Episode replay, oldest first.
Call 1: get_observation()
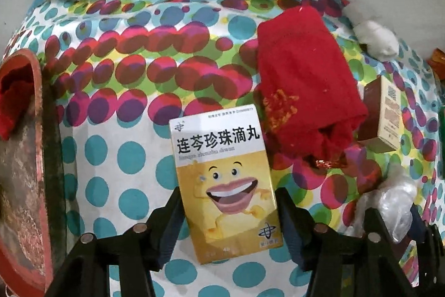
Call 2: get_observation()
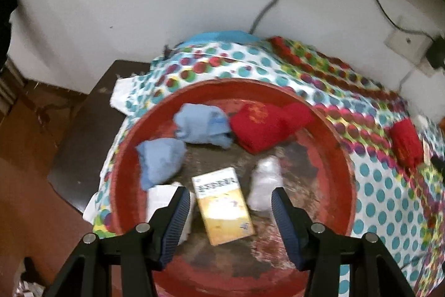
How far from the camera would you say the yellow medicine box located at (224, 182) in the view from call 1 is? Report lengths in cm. I'd say 10.0 centimeters.
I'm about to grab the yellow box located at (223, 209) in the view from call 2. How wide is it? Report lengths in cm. That'd be about 5.4 centimeters.
